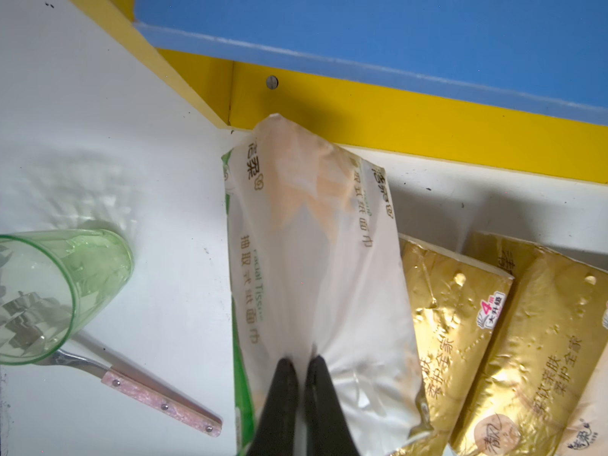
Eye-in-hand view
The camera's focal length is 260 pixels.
What's the depth to the pink-handled fork at column 163, row 402? (in mm) No need to be exact. Reply in plain English.
Along the camera's viewing axis, the pink-handled fork at column 163, row 402 is 238 millimeters out.
Along the viewing direction, how far away is the white pack at column 316, row 257? (in mm) No need to be exact. Reply in plain English.
The estimated depth of the white pack at column 316, row 257 from the camera is 99 millimeters.
How far is the spot at column 575, row 285 from me, looking through this camera? (in mm) No need to be exact. Reply in plain English.
The depth of the spot at column 575, row 285 is 180 millimeters.
Of the spot at column 389, row 62 and the spot at column 230, row 129, which has the smaller depth? Reply in plain English.
Weighing the spot at column 389, row 62 against the spot at column 230, row 129 for camera distance, the nearer is the spot at column 389, row 62.
distance from camera to the spot at column 200, row 233? (in mm) No need to be exact. Reply in plain English.
The depth of the spot at column 200, row 233 is 226 millimeters.
